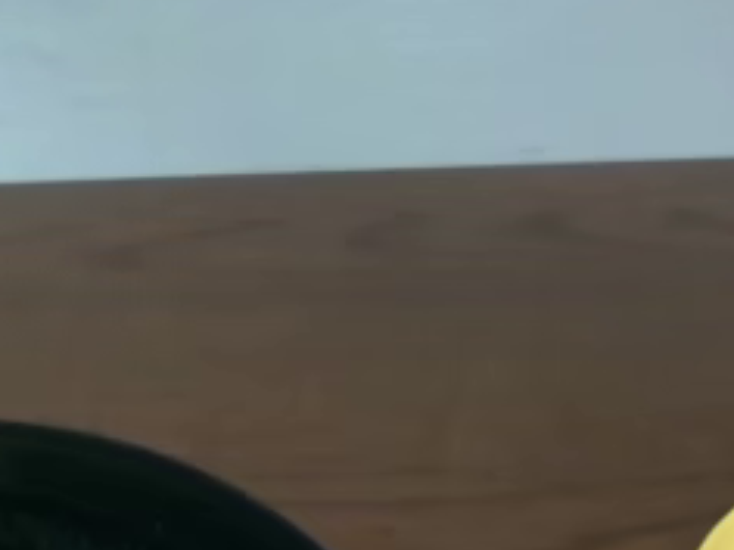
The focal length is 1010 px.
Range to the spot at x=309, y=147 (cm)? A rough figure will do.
61 cm.
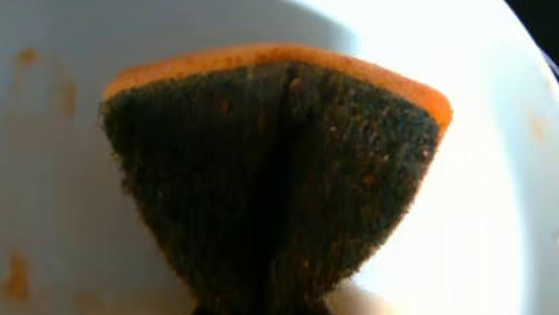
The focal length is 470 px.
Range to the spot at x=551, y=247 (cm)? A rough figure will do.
12 cm.
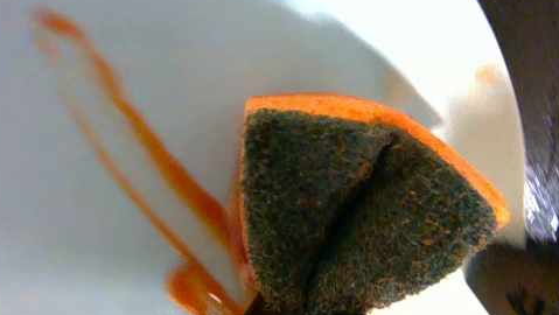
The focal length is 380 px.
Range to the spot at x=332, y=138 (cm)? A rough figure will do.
8 cm.
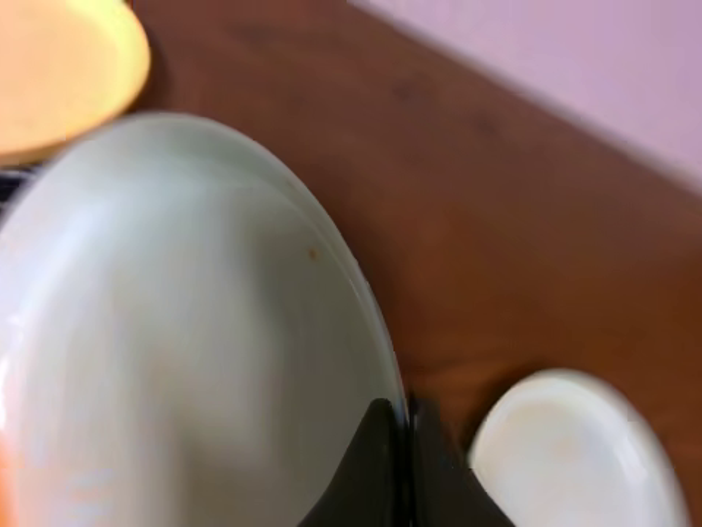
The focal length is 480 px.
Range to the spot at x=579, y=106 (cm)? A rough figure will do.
50 cm.
